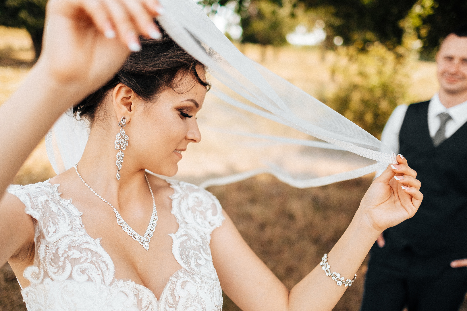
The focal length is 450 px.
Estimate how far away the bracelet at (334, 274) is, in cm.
77.0
